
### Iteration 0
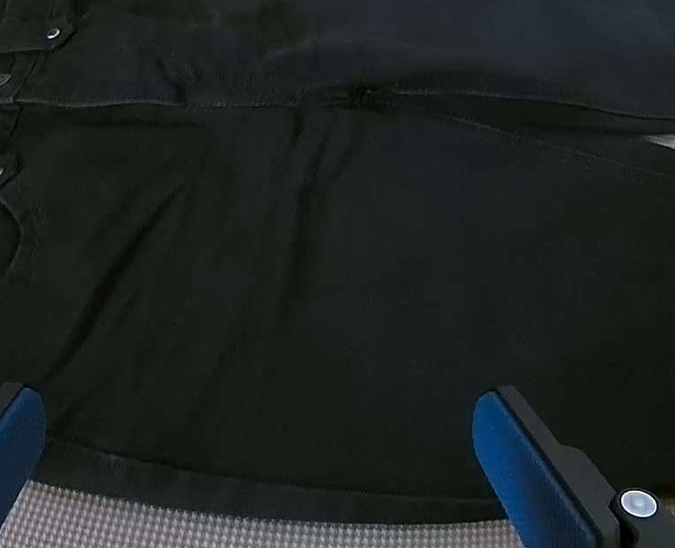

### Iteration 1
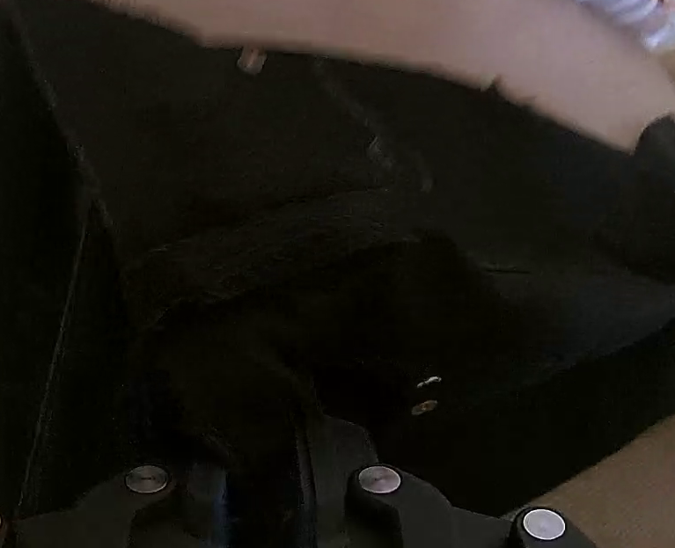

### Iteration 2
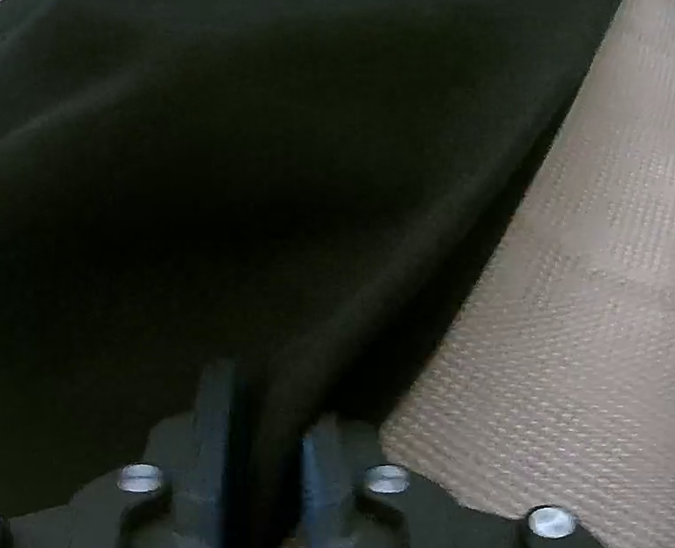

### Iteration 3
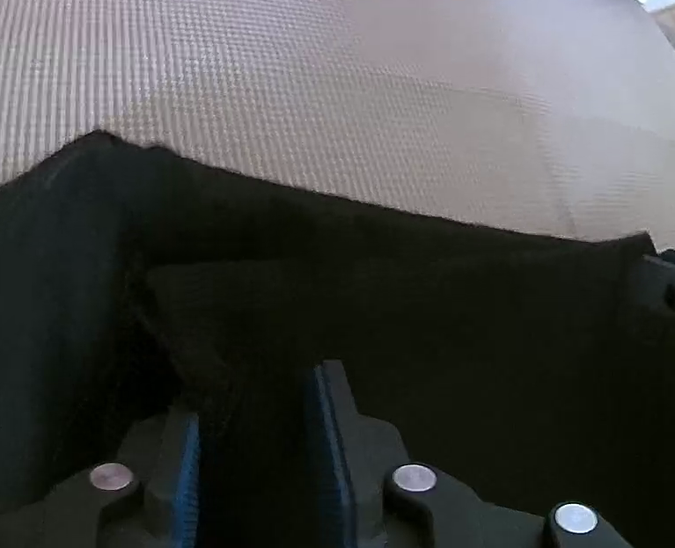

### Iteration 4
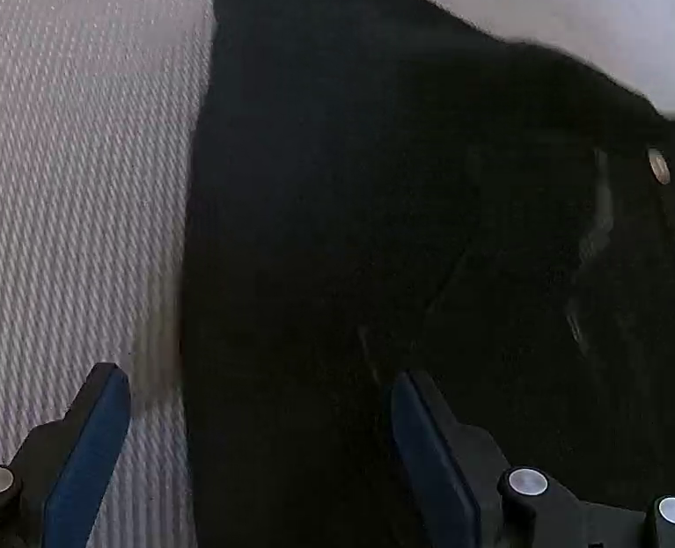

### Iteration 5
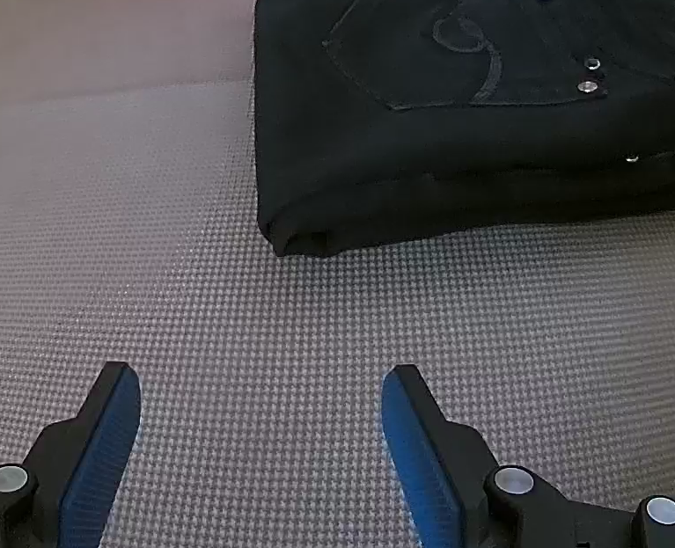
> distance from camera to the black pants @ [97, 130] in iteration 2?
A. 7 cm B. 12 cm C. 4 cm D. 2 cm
B.
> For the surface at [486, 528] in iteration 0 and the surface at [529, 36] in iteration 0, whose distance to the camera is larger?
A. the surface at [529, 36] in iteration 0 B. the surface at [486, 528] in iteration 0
A.
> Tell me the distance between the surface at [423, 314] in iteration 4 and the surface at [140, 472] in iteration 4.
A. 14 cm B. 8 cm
B.
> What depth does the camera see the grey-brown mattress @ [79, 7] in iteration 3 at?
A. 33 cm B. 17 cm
B.
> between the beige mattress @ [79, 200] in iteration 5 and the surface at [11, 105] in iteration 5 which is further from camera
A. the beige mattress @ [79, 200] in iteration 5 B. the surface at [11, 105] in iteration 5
B.
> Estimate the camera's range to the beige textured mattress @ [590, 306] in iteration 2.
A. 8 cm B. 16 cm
B.
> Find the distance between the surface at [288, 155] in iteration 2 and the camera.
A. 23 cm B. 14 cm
B.
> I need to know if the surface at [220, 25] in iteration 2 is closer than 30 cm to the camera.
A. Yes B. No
A.
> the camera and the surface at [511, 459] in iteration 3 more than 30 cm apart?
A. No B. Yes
A.
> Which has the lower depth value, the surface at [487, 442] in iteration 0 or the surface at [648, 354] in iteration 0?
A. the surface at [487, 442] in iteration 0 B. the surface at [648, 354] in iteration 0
A.
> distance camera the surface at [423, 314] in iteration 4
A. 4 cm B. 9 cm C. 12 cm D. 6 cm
C.
